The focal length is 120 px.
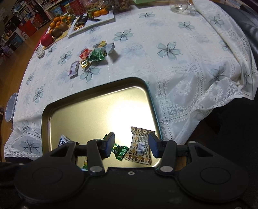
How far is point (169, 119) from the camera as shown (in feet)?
0.90

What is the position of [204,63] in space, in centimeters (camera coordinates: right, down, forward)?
(19.8, -11.5, 27.1)

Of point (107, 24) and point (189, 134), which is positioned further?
point (107, 24)

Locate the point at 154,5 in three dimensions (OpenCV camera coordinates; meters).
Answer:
(0.116, -0.518, 0.449)

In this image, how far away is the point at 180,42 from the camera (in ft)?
1.07

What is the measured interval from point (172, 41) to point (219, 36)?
211 mm

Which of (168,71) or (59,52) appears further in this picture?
(59,52)

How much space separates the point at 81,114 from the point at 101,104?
0.202ft

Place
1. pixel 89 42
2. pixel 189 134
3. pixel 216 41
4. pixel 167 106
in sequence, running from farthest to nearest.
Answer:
pixel 89 42, pixel 216 41, pixel 167 106, pixel 189 134

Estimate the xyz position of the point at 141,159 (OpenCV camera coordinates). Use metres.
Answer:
(0.018, 0.104, 0.217)

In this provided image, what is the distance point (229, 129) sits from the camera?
0.532ft

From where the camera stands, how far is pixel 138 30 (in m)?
0.38

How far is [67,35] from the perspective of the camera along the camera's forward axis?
17.91 inches

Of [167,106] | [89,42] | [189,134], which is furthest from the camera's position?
[89,42]

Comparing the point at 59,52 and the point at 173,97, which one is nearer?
the point at 173,97

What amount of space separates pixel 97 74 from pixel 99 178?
320 millimetres

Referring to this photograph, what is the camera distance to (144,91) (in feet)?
0.91

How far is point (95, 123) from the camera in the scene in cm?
27.5

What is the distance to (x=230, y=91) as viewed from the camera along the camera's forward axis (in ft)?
0.65

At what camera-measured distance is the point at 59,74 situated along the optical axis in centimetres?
37.9

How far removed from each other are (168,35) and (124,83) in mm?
242

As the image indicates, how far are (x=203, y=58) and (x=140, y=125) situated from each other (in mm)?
257
